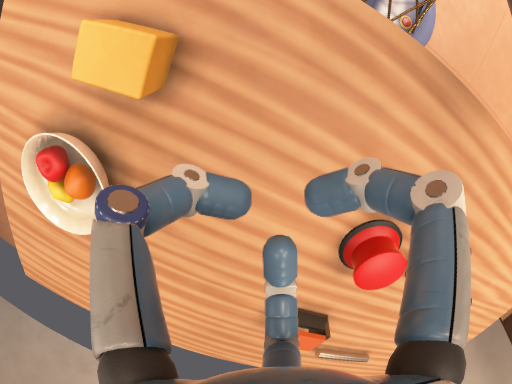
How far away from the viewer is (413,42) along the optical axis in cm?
23.1

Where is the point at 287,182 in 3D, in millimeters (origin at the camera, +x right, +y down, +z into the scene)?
(41, -12, 340)

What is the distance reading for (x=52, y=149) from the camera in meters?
0.288

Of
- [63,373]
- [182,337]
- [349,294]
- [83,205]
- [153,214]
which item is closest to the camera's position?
[153,214]

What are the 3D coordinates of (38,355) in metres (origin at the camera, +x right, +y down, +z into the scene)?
(-3.243, 2.438, 2.434)

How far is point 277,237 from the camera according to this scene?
0.133m

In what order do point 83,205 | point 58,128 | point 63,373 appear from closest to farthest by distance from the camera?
point 58,128, point 83,205, point 63,373

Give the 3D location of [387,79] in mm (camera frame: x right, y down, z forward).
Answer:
(151, -130, 259)

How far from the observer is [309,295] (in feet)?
1.531

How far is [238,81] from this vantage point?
0.274m

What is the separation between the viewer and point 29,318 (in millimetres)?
2761

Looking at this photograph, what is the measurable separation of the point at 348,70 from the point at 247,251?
29.7 cm

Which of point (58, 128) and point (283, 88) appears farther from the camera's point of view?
point (58, 128)

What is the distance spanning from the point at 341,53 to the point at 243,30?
0.108 m

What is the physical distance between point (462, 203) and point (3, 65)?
540mm

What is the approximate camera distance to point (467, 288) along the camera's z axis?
0.045 metres

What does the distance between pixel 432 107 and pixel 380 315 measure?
45.9cm

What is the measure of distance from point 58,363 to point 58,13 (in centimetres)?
449.7

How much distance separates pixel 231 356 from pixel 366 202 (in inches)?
28.74

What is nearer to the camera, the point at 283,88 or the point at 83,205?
the point at 283,88

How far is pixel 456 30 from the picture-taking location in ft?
2.623

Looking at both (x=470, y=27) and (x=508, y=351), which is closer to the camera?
(x=470, y=27)

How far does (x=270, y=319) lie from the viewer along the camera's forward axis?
4.95 inches
